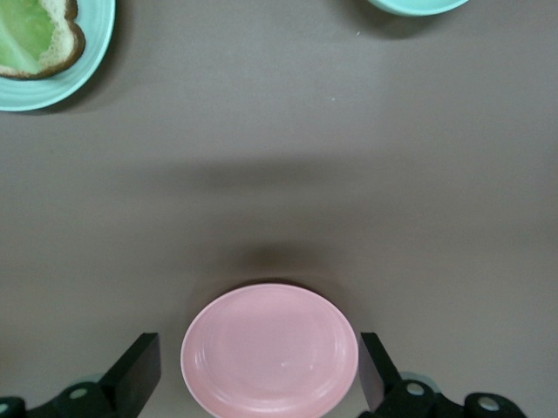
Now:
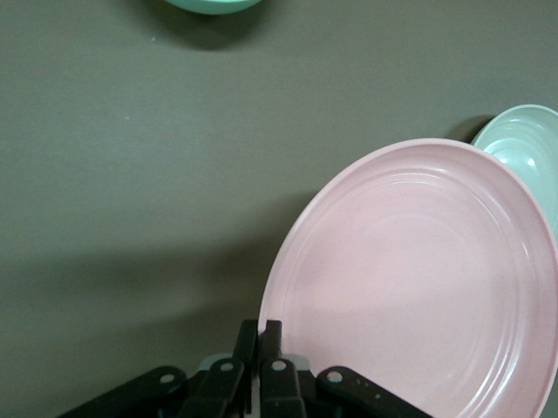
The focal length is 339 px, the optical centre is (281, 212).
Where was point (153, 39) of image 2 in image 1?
[357, 33]
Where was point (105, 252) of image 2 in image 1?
[311, 197]
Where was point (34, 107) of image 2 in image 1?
[273, 94]
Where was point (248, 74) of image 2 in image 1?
[430, 56]
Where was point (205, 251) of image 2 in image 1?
[378, 200]
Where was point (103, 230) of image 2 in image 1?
[311, 181]
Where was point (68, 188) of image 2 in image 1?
[291, 151]
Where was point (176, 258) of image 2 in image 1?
[357, 204]
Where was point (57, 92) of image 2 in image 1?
[288, 82]
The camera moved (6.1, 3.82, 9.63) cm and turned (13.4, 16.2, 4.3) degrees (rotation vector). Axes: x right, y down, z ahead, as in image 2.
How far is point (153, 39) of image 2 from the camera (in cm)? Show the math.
Same point in image 1: (357, 33)
Lens distortion: small
Corrected for the turn = (357, 33) rotated by (-13.4, -16.2, -4.3) degrees = (248, 126)
Shift in x = 248 − 153 = 95 px
Pixels from centre = 248 − 281 = -33 px
Depth = (focal length × move right − pixels from centre × move ahead) / shift = (339 × 6.1 − (-33) × 9.63) / 95 = (2067.9 − (-317.79)) / 95 = 2385.69 / 95 = 25.1 cm
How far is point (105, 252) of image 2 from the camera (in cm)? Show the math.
Same point in image 1: (311, 197)
Lens distortion: small
Corrected for the turn = (311, 197) rotated by (-13.4, -16.2, -4.3) degrees = (215, 279)
Shift in x = 215 − 105 = 110 px
Pixels from centre = 215 − 281 = -66 px
Depth = (focal length × move right − pixels from centre × move ahead) / shift = (339 × 6.1 − (-66) × 9.63) / 110 = (2067.9 − (-635.58)) / 110 = 2703.48 / 110 = 24.6 cm
